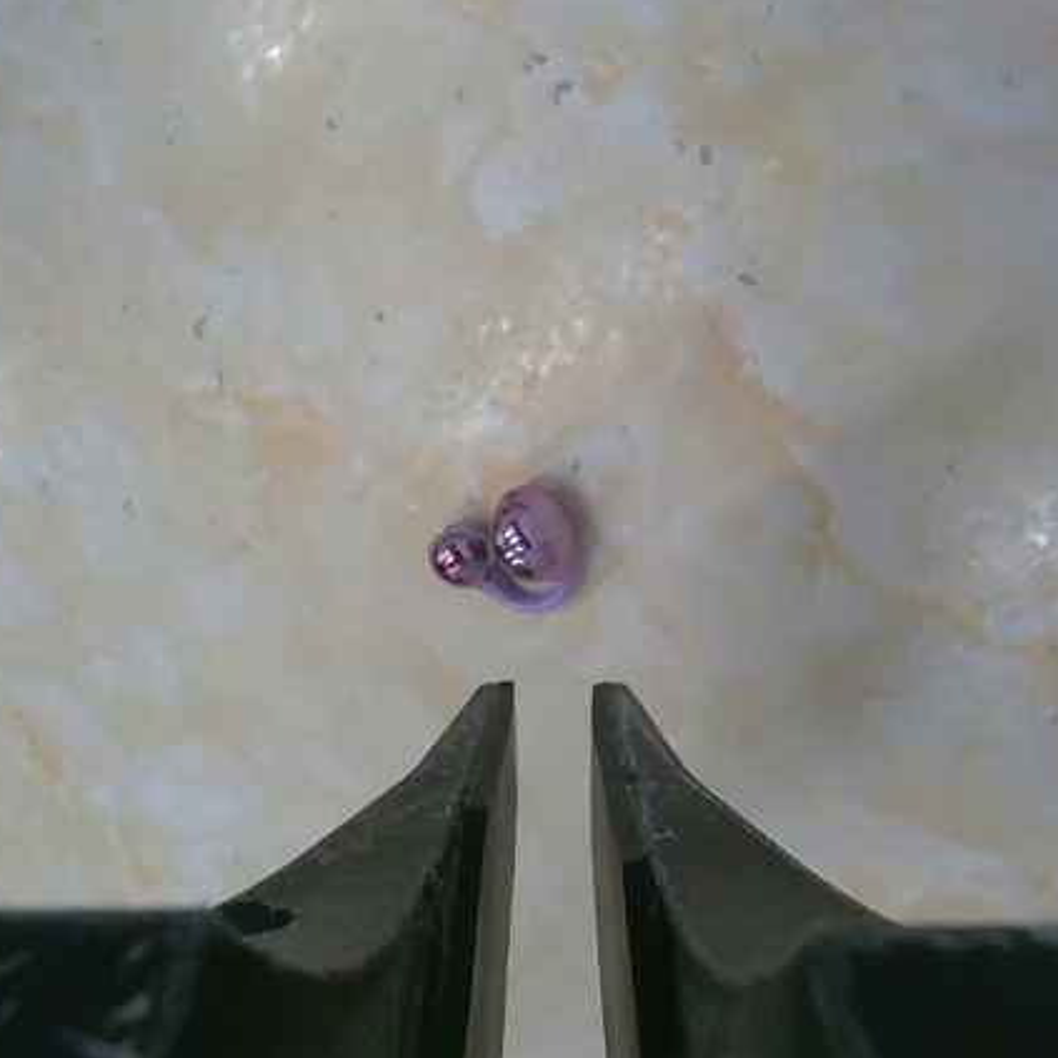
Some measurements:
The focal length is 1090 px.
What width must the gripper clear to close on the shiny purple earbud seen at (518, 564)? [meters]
0.024
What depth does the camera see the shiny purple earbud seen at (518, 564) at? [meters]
0.203
